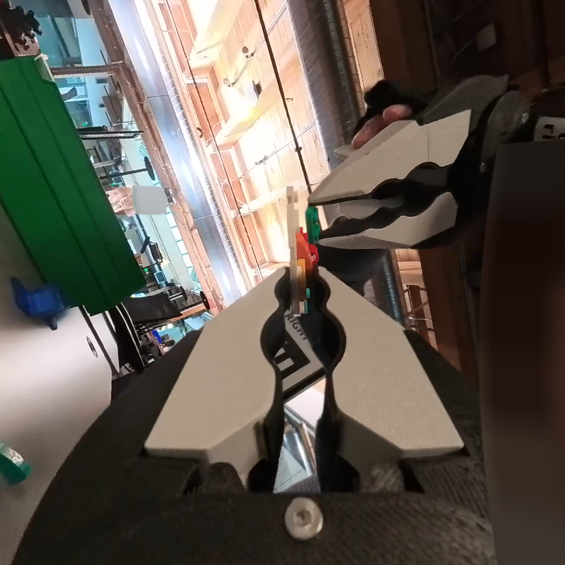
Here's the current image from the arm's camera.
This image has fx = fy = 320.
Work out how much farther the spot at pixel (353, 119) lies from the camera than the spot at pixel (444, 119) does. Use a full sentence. The spot at pixel (353, 119) is more remote from the camera than the spot at pixel (444, 119) by 2.341 metres.
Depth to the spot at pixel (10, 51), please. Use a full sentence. The distance between the lens and the spot at pixel (10, 51) is 3.517 metres.
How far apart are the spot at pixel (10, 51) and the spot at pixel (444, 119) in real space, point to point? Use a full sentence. The spot at pixel (444, 119) lies at a distance from the spot at pixel (10, 51) of about 4.835 metres.
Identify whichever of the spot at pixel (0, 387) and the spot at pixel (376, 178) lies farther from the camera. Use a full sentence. For the spot at pixel (0, 387) versus the spot at pixel (376, 178), the deeper object is the spot at pixel (0, 387).
